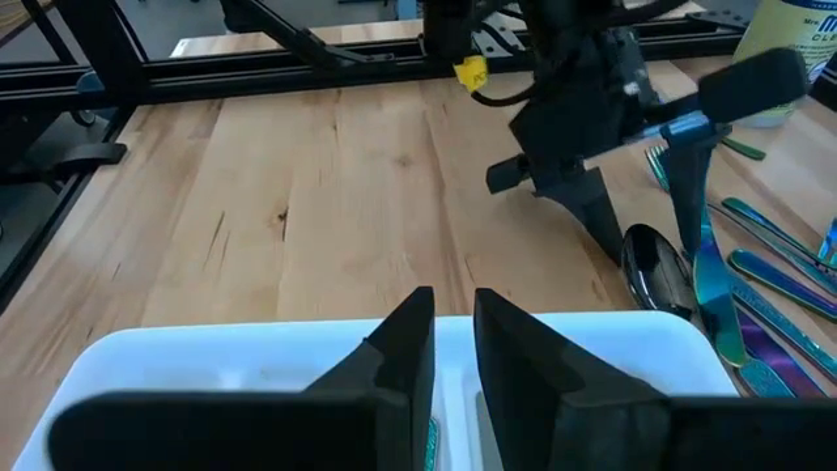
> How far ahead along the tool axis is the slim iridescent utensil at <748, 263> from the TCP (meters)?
Something like 0.169m.
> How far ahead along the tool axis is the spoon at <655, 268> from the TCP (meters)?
Something like 0.146m.
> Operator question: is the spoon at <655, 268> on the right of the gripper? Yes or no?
yes
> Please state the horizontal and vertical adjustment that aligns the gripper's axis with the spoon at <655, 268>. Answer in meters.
Shift 0.140m right and 0.059m down.
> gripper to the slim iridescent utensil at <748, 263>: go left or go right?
Pretty sure it's right.
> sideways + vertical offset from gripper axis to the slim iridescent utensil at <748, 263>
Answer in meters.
Go 0.219m right and 0.067m down.
